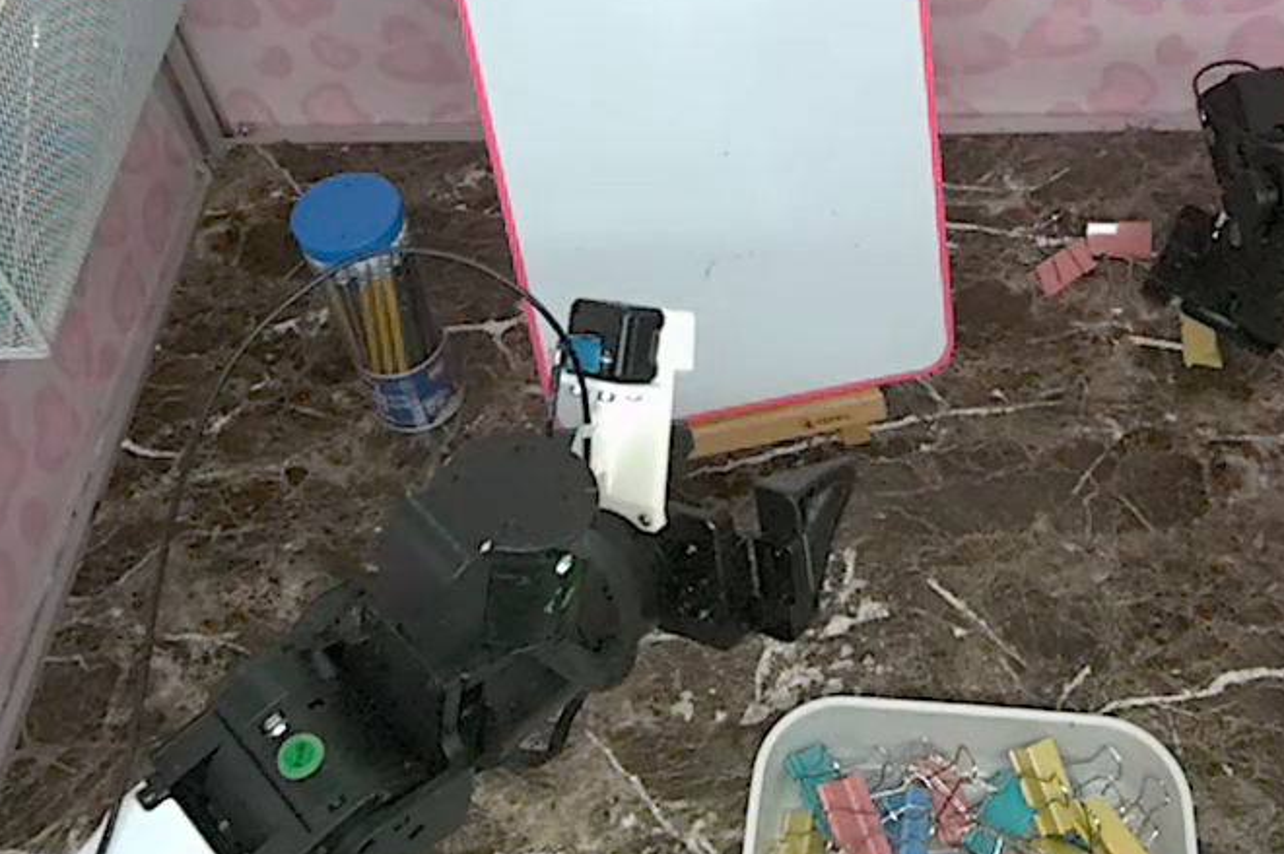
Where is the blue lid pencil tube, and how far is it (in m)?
(354, 228), 0.907 m
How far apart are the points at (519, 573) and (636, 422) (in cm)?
11.7
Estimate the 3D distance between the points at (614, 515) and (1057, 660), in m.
0.435
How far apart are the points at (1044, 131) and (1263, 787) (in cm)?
55.3
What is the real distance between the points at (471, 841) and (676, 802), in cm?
12.3
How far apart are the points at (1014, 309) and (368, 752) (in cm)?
70.5
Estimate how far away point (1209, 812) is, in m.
0.869
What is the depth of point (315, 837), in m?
0.465
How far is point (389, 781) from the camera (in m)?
0.483
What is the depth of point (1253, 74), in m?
0.915
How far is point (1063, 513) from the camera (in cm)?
99.8
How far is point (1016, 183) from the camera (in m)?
1.201
